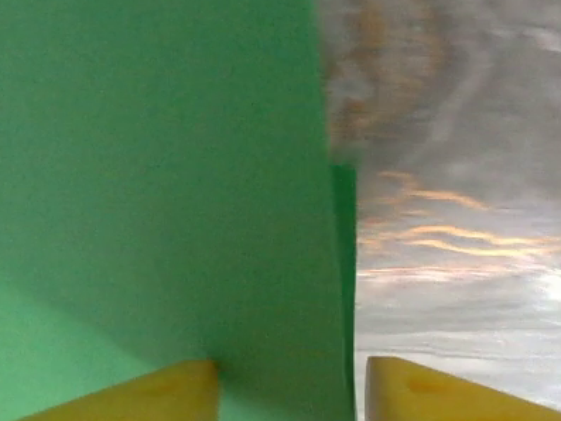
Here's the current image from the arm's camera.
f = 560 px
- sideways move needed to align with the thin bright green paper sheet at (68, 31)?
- left: 4.1 centimeters
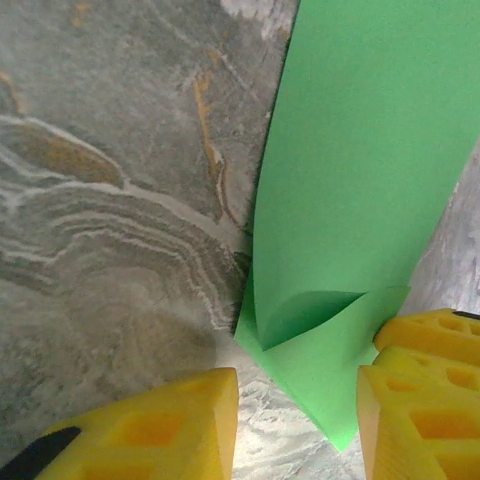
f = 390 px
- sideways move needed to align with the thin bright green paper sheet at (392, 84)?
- right: 2.4 centimeters
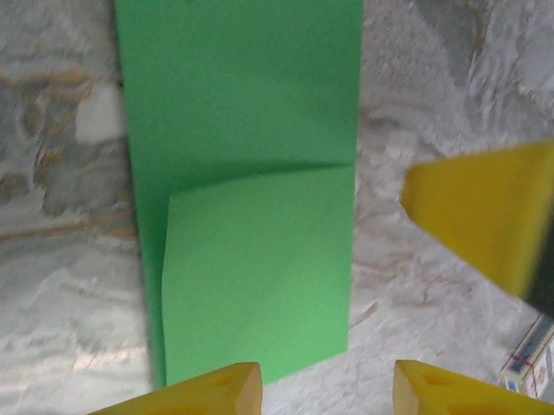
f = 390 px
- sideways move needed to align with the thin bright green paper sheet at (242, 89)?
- left: 3.1 centimeters
